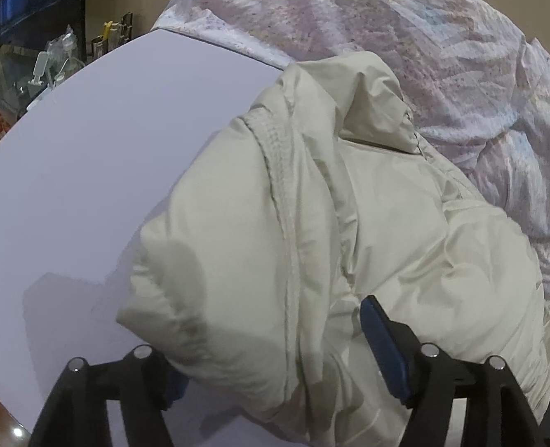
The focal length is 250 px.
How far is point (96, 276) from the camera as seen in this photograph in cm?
13.6

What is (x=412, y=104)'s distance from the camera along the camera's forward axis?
0.975ft

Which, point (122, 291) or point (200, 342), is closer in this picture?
point (200, 342)

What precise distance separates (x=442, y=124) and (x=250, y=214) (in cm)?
36.5

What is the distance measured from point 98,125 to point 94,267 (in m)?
0.134

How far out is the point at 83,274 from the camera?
13.2 cm

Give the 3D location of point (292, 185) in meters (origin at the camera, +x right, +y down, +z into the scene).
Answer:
(0.007, -0.016, 0.105)

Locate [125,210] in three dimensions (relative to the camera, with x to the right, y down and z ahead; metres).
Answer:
(-0.108, -0.011, 0.161)

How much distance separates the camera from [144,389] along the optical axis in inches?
2.06

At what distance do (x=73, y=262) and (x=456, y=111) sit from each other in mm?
477

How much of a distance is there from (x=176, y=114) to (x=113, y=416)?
25.0 cm

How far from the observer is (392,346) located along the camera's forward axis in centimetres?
7.2

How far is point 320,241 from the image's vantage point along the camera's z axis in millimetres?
105

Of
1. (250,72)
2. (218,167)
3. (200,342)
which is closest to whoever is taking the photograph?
(200,342)

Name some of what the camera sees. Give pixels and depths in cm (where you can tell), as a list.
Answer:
- lavender bed sheet (467,71): 23.9 cm
- cluttered side table (28,67)
- crumpled pink patterned quilt (433,59): 24.0 cm
- cream puffy jacket (330,236)

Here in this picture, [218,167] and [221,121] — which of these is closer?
[218,167]

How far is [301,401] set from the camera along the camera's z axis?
9.2cm

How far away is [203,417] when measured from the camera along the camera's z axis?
4.74 inches
